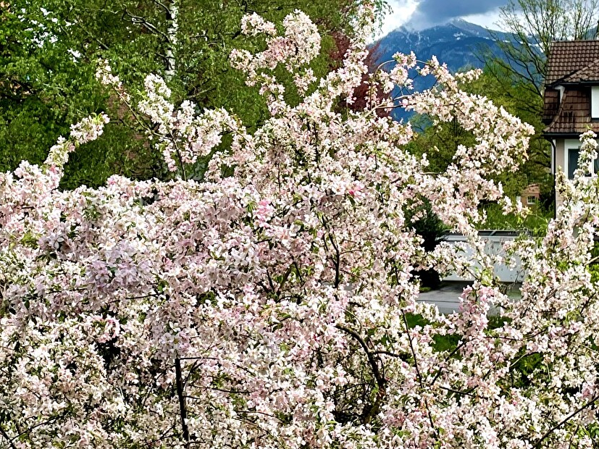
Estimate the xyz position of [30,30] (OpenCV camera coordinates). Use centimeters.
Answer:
(-641, -461, 2273)

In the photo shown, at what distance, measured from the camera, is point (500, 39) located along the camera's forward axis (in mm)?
46555

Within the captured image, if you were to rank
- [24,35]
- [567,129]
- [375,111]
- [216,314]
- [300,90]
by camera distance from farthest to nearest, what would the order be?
[567,129]
[24,35]
[300,90]
[375,111]
[216,314]

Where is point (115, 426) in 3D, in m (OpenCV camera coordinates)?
(-1.09, 1.20, 5.68)

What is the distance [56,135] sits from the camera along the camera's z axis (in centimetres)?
2095

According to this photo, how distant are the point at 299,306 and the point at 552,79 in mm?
31365

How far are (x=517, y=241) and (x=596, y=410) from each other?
5.54ft

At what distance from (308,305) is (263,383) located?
577mm

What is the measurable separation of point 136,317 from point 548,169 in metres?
39.3

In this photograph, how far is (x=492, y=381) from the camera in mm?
6325

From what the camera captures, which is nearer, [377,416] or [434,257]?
[377,416]

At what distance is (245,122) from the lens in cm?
1893

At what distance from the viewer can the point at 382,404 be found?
619cm

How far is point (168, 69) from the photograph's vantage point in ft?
66.0

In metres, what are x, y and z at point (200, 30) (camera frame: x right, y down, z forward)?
(-2.02, -3.97, 19.69)

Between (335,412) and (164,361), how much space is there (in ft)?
5.99

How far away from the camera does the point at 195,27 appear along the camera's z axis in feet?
64.5

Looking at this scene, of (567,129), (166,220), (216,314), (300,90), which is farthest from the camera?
(567,129)

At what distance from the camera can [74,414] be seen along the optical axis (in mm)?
5695

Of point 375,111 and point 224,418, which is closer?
point 224,418

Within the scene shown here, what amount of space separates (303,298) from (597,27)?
48.7 m

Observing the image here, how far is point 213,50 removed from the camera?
19482 millimetres

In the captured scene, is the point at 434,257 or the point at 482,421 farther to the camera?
the point at 434,257
